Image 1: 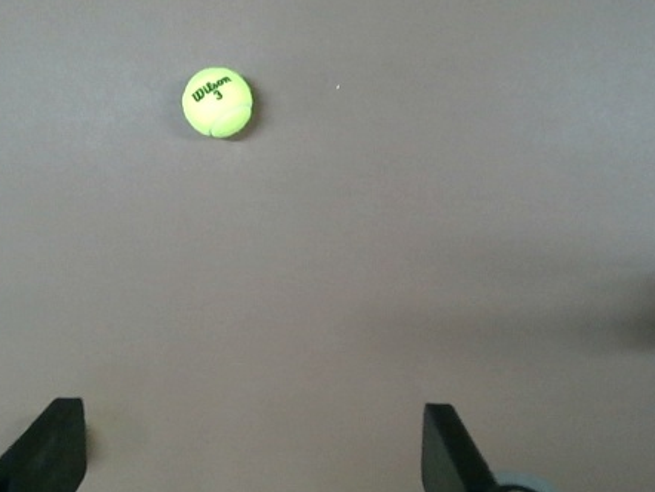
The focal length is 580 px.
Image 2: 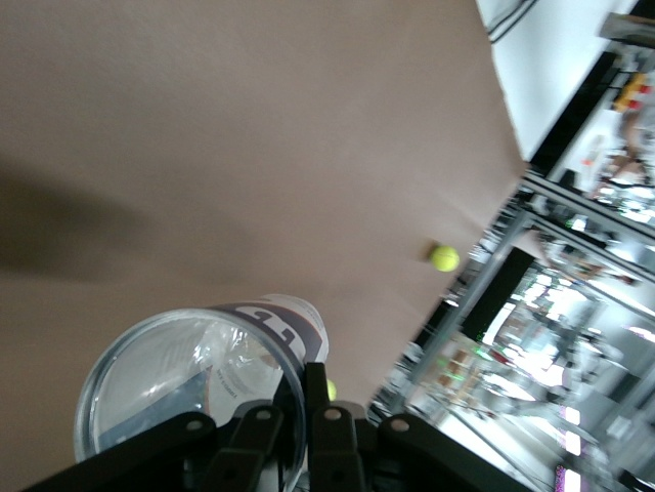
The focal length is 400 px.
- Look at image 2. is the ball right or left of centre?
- right
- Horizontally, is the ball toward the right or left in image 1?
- left
